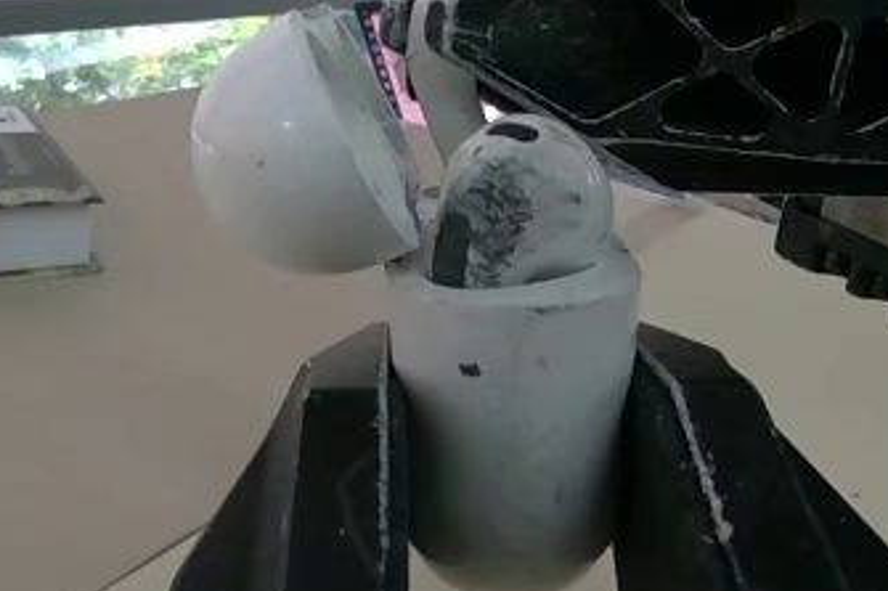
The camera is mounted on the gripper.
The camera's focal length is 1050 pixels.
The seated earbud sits 8 cm from the camera.
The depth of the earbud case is 8 cm.
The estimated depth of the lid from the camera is 8 cm.
